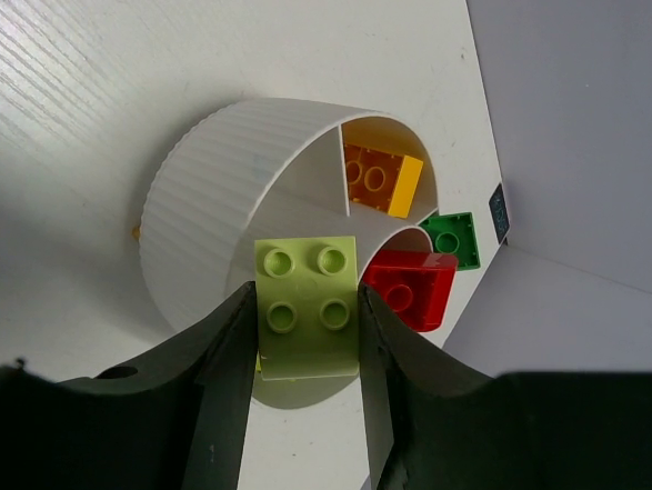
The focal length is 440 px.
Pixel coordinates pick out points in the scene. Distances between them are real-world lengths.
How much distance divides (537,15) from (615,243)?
1.045 feet

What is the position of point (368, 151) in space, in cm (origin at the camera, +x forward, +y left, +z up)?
(23.0, -2.2, 4.9)

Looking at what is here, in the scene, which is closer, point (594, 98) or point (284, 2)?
point (284, 2)

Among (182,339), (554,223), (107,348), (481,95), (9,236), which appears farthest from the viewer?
(554,223)

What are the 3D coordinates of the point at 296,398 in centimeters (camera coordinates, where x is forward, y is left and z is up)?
(21.8, 1.5, -7.7)

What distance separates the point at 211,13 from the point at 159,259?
12.5cm

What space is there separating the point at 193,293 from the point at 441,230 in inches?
5.59

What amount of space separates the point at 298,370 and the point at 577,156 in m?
0.43

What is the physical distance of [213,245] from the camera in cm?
16.0

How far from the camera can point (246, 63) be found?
0.24m

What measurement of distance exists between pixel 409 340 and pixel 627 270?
0.59 m

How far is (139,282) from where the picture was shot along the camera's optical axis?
0.23 metres

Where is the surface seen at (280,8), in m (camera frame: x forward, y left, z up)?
(0.241, 0.025, 0.132)

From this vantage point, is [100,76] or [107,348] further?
[107,348]

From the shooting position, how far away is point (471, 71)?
412 millimetres

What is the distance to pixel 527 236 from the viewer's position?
636 mm

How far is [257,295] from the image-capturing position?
13.3 cm

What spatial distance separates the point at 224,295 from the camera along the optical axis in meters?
0.16

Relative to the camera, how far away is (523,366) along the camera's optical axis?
591 millimetres

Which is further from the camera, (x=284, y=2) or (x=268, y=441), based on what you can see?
(x=268, y=441)

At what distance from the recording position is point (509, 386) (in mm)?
34

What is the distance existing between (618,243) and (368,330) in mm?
542

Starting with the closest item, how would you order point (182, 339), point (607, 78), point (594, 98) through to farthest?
point (182, 339) → point (607, 78) → point (594, 98)
